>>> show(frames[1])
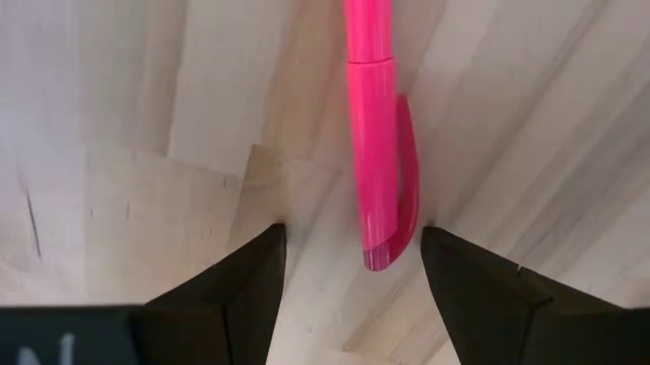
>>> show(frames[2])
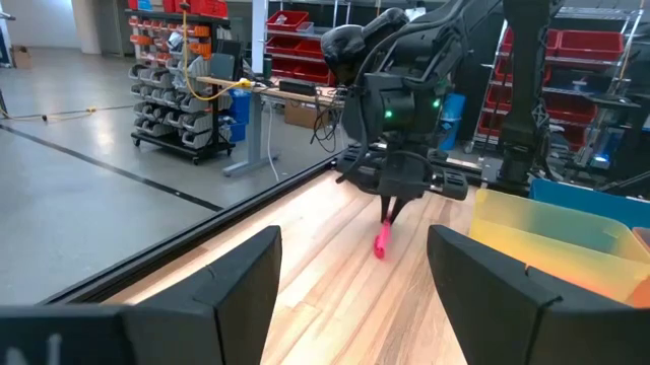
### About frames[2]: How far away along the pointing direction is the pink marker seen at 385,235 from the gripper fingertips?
Close to 0.314 m.

